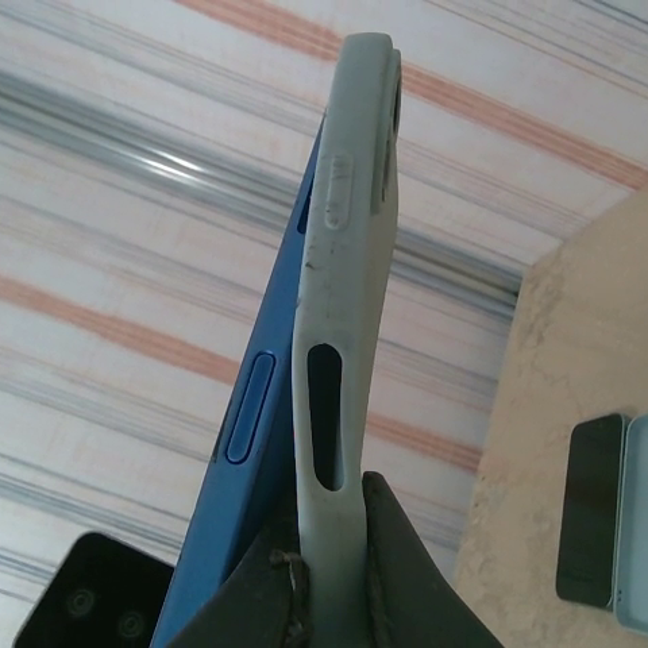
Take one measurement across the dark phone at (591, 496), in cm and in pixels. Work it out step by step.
Actual span ≈ 14.3 cm
Endpoints: (583, 602), (598, 419)
Span in pixels = √((598 - 583)² + (602 - 419)²) = 184 px
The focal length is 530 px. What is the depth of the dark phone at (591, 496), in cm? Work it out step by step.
Distance from the camera = focal length · actual span / span in pixels = 530 · 14.3 / 184 = 41.2 cm
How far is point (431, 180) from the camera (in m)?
0.65
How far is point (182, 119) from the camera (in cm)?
69.3
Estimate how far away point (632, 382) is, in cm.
44.1
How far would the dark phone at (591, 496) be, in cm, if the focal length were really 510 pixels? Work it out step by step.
Distance from the camera = focal length · actual span / span in pixels = 510 · 14.3 / 184 = 39.6 cm
